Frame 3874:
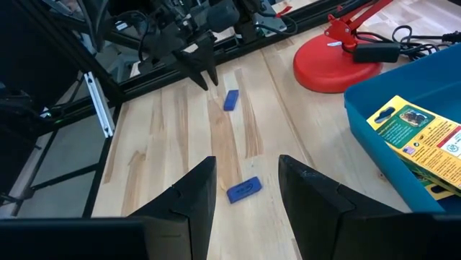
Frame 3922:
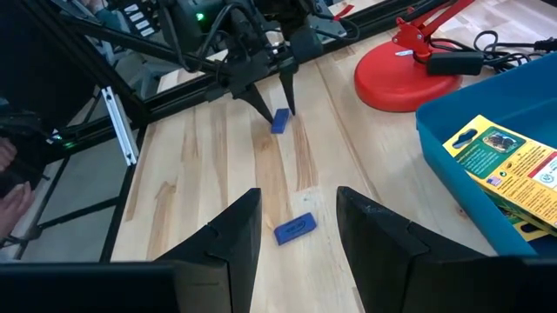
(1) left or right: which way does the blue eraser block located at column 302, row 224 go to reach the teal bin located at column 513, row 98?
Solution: Right
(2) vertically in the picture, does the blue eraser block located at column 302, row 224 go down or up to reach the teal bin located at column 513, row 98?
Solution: Up
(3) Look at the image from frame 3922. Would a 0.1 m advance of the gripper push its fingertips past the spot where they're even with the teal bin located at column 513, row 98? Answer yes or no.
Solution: No
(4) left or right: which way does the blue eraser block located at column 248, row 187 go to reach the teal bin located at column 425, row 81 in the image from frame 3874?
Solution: Right
